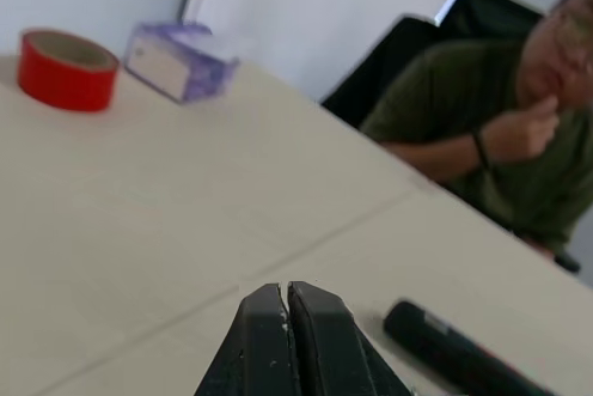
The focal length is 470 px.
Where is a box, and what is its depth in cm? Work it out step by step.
Location: (179, 59)
Endpoints: (135, 31), (228, 85)
Span in the image = √((228 - 135)² + (85 - 31)²) = 108 px
True span ≈ 13.0 cm
Depth = focal length × true span / span in the image = 470 × 13.0 / 108 = 56.6 cm
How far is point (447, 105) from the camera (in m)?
0.891
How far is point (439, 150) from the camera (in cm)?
82.7
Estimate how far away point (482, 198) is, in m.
0.874
